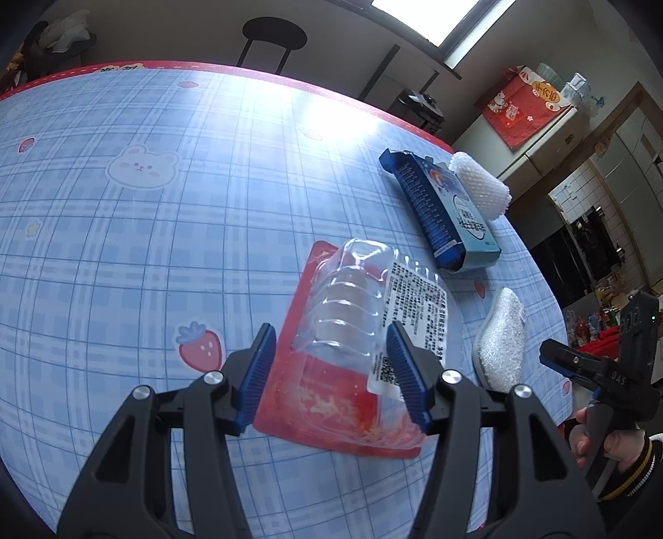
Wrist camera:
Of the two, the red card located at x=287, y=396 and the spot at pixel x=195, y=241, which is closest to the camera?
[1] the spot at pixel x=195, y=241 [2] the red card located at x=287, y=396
[2] the red card located at x=287, y=396

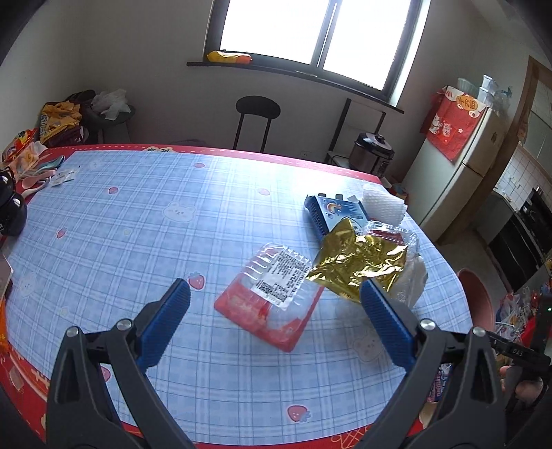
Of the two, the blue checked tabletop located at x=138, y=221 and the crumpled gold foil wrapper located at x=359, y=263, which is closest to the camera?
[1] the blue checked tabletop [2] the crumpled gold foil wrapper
[2] the crumpled gold foil wrapper

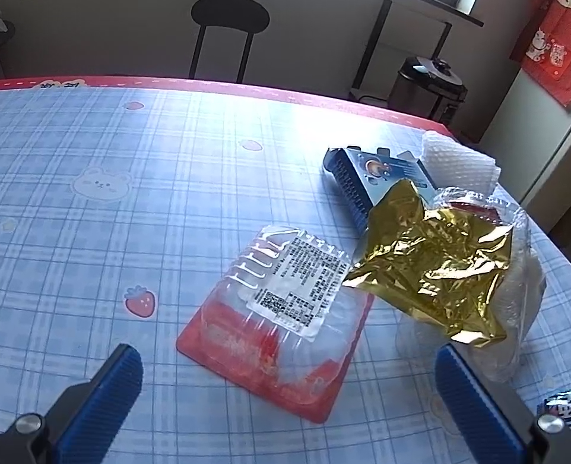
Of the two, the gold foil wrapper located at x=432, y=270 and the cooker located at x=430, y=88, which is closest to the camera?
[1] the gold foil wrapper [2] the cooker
[1] the gold foil wrapper

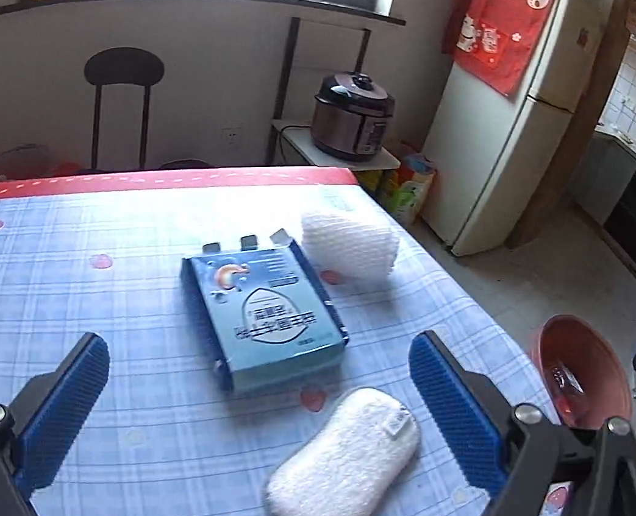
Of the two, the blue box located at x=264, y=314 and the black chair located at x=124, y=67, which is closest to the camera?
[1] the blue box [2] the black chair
[1] the blue box

